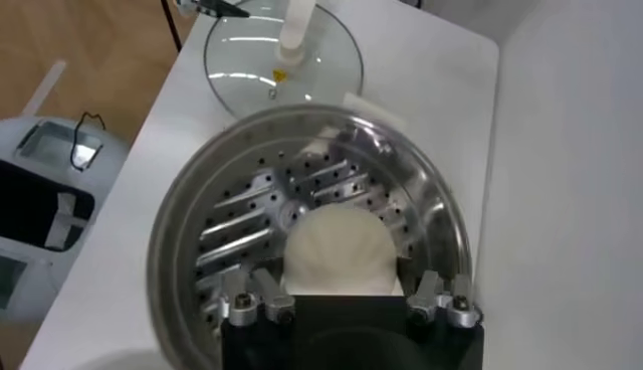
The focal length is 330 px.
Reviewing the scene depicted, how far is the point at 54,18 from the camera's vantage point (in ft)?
4.370

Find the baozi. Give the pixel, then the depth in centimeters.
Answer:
(337,249), 22.6 centimeters

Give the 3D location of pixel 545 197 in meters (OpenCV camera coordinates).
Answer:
(0.304, 0.015, 0.452)

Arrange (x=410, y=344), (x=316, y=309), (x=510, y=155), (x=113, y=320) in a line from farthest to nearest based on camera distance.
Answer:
1. (x=510, y=155)
2. (x=113, y=320)
3. (x=316, y=309)
4. (x=410, y=344)

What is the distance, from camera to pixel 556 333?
37.5cm

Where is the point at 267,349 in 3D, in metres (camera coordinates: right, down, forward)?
(-0.022, 0.063, 0.126)

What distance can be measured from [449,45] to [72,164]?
1.122 metres

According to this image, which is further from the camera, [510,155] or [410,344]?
[510,155]

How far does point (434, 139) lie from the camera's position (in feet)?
2.026

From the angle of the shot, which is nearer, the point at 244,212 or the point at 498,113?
the point at 244,212

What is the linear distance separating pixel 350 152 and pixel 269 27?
35.4cm

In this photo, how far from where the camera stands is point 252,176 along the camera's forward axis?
375mm

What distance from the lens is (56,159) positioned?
1015 millimetres

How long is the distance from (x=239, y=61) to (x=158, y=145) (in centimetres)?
20.2

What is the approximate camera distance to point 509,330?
44.6 centimetres

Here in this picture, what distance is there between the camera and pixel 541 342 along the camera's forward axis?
391mm

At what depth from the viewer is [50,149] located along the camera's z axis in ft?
3.331

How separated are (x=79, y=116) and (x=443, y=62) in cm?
131.2
